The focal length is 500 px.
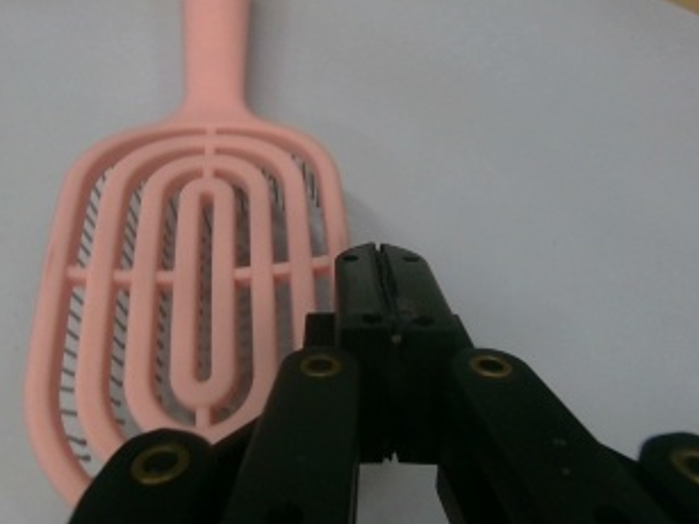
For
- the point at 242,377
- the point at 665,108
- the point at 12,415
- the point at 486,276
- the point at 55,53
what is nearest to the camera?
the point at 242,377

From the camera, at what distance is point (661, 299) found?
6.84 inches

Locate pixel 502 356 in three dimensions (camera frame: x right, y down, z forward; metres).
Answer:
(0.023, 0.014, 0.075)

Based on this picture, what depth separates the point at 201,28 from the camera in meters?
0.166

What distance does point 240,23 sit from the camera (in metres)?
0.173

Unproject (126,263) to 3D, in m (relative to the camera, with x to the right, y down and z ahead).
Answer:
(-0.056, 0.000, 0.122)

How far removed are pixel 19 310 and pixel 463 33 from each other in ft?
0.692

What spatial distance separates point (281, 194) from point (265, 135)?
0.025 meters

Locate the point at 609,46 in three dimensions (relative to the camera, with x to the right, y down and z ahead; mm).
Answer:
(123, -102, 238)

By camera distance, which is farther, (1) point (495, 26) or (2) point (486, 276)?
(1) point (495, 26)

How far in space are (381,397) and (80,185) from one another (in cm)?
9.8

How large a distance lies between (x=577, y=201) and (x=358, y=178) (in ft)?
0.273

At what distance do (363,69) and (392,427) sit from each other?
0.169 metres

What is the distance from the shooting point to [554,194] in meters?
0.190

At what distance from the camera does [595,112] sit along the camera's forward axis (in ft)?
0.706

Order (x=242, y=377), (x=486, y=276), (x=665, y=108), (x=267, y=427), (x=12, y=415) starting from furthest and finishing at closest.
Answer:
(x=665, y=108)
(x=486, y=276)
(x=12, y=415)
(x=242, y=377)
(x=267, y=427)

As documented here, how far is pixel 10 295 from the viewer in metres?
0.142

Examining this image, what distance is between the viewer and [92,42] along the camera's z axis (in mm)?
195

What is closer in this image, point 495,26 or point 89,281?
point 89,281

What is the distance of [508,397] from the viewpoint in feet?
0.217

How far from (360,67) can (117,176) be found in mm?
119

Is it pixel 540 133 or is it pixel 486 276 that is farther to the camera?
pixel 540 133

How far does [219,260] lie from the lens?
0.121 metres
